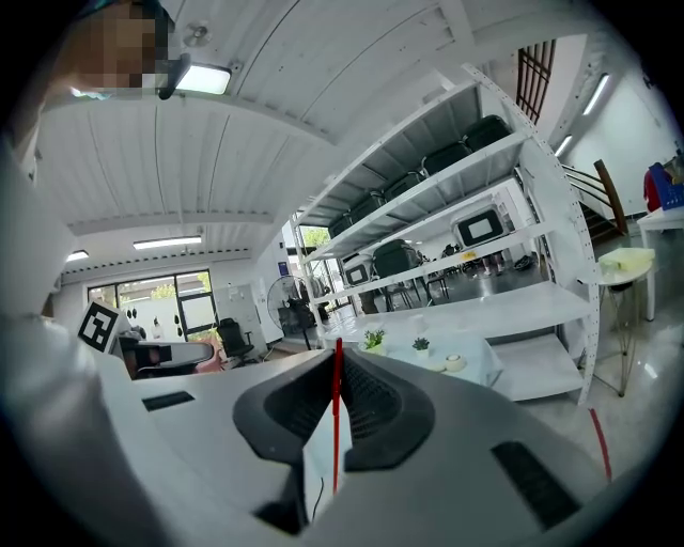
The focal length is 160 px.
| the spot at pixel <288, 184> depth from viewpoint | 2446 mm. |
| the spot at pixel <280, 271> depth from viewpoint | 4873 mm. |
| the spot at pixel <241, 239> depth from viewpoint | 3715 mm. |
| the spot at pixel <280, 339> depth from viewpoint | 3904 mm. |
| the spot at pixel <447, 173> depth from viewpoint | 661 mm. |
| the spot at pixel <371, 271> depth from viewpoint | 1290 mm. |
